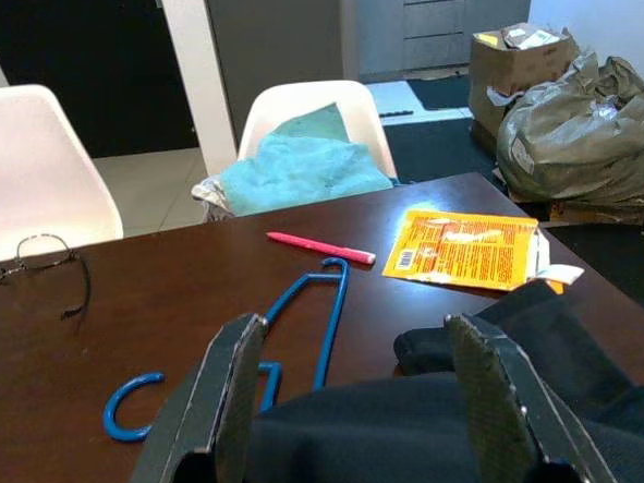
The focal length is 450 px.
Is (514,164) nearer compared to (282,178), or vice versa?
(282,178)

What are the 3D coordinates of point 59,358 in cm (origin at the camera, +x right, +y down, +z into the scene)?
(-22.6, 10.1, 38.7)

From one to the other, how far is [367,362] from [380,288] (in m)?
0.090

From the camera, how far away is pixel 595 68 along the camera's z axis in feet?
4.953

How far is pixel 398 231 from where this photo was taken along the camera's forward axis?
490 millimetres

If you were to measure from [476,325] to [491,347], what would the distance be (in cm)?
1.1

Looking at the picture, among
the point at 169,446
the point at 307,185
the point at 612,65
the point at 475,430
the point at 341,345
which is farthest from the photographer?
the point at 612,65

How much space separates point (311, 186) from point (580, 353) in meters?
0.528

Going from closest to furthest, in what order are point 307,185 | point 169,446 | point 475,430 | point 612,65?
1. point 169,446
2. point 475,430
3. point 307,185
4. point 612,65

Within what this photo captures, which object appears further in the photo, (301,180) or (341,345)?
(301,180)

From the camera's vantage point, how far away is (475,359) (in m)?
0.094

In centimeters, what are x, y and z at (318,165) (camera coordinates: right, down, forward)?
(-0.6, -13.5, 79.6)

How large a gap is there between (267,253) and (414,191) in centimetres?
20.7

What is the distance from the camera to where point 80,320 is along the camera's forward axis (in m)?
0.427

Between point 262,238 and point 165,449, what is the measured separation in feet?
1.473

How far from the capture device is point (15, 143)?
1.020 meters

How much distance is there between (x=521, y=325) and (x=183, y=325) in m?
0.280

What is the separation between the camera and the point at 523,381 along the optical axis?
0.079 m

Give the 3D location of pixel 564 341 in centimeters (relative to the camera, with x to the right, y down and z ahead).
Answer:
(16.0, 6.6, 29.2)

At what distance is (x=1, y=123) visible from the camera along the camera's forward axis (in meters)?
1.006

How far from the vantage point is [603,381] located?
27.0 centimetres

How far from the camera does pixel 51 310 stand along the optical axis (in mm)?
446

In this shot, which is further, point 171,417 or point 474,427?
point 474,427
